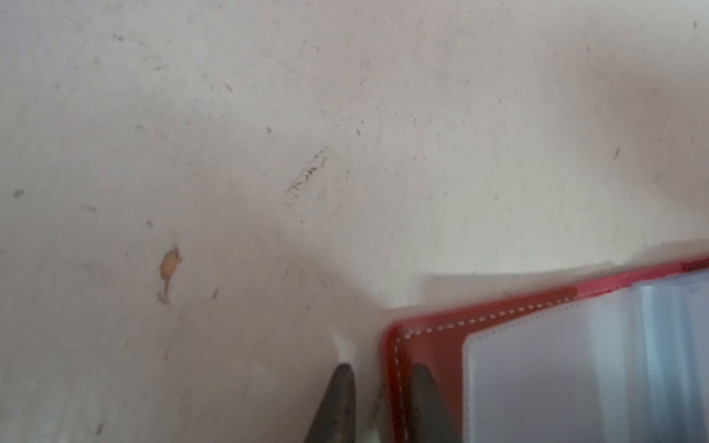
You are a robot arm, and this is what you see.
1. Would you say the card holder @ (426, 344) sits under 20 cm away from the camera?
Yes.
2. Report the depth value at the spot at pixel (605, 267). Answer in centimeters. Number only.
12.1
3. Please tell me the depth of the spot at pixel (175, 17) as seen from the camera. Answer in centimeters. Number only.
9.0
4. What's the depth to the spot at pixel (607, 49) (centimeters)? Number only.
11.9
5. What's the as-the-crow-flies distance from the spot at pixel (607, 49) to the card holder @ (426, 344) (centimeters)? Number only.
9.9
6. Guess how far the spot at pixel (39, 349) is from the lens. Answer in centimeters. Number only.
8.8
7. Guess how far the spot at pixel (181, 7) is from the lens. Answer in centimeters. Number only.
9.0
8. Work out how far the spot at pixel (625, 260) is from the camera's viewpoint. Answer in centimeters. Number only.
12.3
